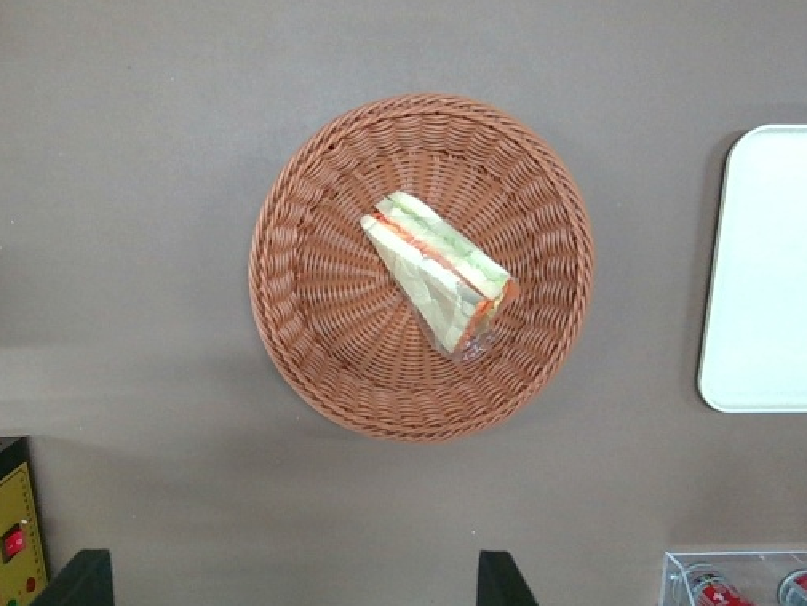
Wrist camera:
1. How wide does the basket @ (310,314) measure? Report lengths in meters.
0.289m
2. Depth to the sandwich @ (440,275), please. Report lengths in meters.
0.472m
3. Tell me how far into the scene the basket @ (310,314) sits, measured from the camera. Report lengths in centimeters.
57.4cm
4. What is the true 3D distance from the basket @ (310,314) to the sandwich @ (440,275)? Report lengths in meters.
0.148m
